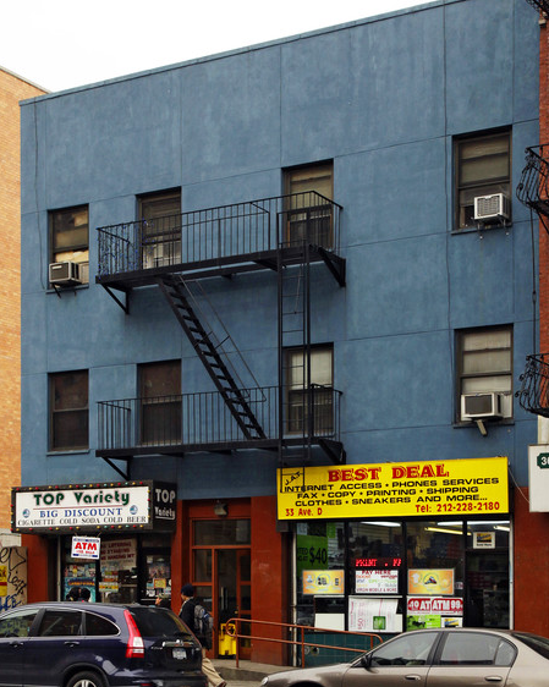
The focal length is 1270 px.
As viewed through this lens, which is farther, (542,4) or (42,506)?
(42,506)

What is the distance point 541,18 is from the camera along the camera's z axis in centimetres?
2076

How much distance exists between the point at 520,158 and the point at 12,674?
456 inches

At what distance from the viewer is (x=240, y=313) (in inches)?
941

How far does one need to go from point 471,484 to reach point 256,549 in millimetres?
4448

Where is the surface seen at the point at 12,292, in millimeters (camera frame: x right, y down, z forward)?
(-7890, -1530, 38333)

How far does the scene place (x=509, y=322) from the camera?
21.1 m

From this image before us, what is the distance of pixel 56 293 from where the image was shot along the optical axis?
1032 inches

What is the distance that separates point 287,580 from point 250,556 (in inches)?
43.6

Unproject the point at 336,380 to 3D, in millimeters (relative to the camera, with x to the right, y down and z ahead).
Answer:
(1123, 672, 22778)

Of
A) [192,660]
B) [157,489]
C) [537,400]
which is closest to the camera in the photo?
[192,660]

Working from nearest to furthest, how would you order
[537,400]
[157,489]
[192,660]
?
[192,660]
[537,400]
[157,489]

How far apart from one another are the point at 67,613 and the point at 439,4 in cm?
1240

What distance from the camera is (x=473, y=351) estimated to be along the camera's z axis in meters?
21.6

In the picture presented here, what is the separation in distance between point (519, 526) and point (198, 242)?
832 cm

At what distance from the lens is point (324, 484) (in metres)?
22.4

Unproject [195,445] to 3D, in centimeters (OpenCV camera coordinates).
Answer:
(-144, 186, 2304)

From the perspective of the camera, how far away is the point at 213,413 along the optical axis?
23861 millimetres

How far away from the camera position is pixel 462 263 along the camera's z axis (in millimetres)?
21689

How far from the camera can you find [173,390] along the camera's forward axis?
24.6m

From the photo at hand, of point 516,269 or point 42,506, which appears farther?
point 42,506

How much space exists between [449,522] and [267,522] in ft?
11.6

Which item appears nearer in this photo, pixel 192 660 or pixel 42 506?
pixel 192 660
